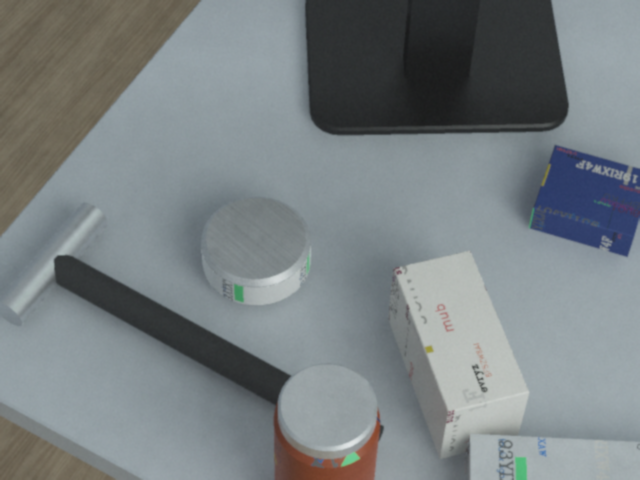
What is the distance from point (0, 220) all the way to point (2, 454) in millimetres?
406

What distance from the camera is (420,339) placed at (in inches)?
43.41

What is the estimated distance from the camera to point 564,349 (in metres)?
1.18

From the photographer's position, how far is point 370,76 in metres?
1.32

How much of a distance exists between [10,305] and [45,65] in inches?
58.11

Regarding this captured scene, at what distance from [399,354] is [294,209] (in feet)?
0.47

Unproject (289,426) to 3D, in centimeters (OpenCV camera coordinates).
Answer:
(-1.9, 11.8, 98.3)

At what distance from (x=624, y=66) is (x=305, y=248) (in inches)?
13.97

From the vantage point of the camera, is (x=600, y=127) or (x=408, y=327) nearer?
(x=408, y=327)

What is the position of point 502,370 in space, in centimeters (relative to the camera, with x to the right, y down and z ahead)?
(12.8, 9.2, 108.8)

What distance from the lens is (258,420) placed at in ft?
3.75

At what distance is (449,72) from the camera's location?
1.32 m

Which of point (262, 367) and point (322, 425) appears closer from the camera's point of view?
point (322, 425)

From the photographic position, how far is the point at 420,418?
45.13 inches

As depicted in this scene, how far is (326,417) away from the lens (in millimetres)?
988

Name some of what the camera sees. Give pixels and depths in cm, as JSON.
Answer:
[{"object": "jar", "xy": [326, 426], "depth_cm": 98.4}, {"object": "can", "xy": [256, 251], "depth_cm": 118.7}]

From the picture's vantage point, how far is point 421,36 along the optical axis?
127.9cm

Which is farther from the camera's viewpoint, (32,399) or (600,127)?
(600,127)
